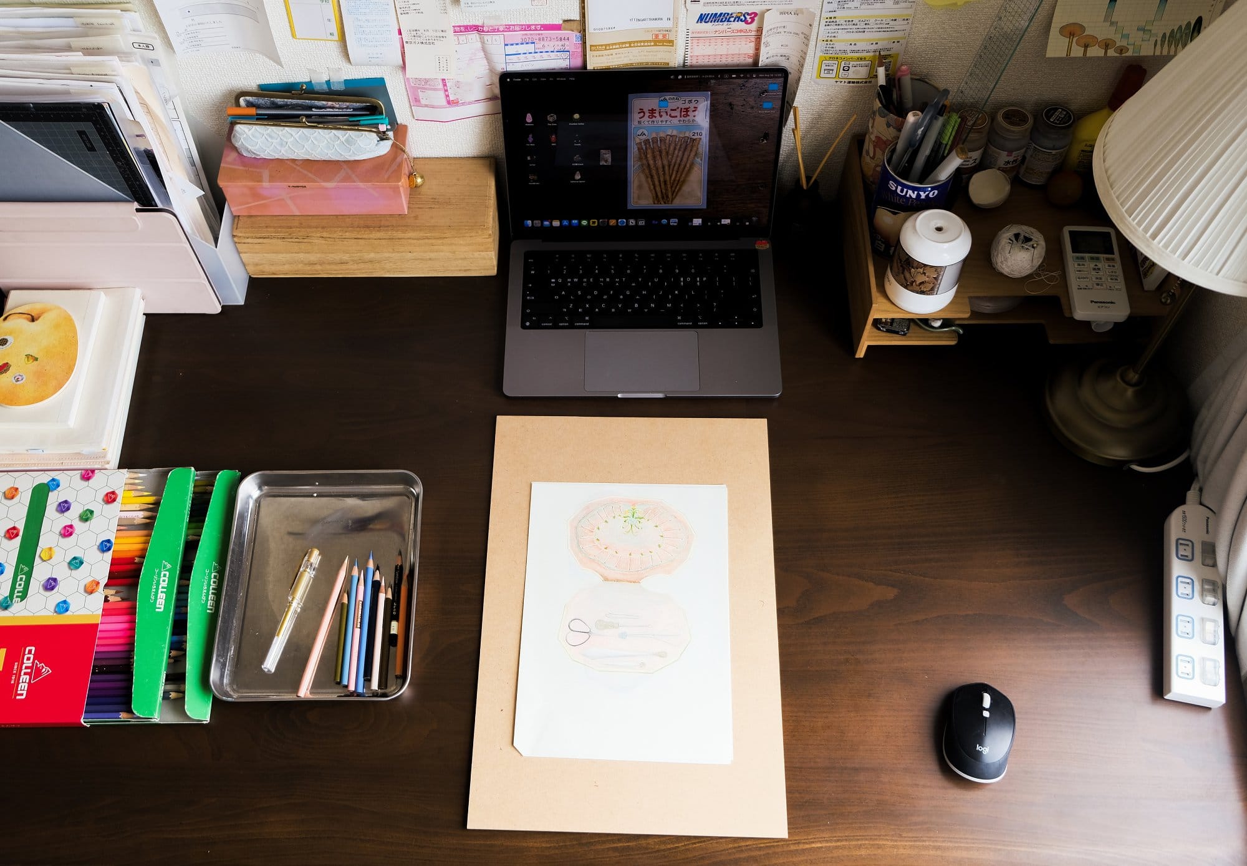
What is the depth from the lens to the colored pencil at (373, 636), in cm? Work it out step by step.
Edges: (377, 565), (367, 691)
Actual size across the view ~ 13.3 cm
Size in the image = sqrt((377 - 367)**2 + (691 - 565)**2) = 126 px
Focal length ~ 870 px
Depth = focal length * actual size / size in the image = 870 * 13.3 / 126 = 91.8 cm
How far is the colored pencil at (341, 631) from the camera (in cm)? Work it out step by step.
Edges: (345, 591), (337, 683)
Actual size across the view ~ 9.7 cm
Size in the image = sqrt((345 - 337)**2 + (683 - 591)**2) = 92 px
Depth = focal length * actual size / size in the image = 870 * 9.7 / 92 = 91.7 cm
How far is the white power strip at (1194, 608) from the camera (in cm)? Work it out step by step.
Edges: (1195, 480), (1195, 704)
Actual size across the view ~ 22.8 cm
Size in the image = 704 - 480 = 224 px
Depth = focal length * actual size / size in the image = 870 * 22.8 / 224 = 88.6 cm
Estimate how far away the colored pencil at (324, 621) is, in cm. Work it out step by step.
Edges: (345, 559), (301, 697)
Actual size across the view ~ 15.0 cm
Size in the image = sqrt((345 - 301)**2 + (697 - 559)**2) = 145 px
Depth = focal length * actual size / size in the image = 870 * 15.0 / 145 = 90.0 cm
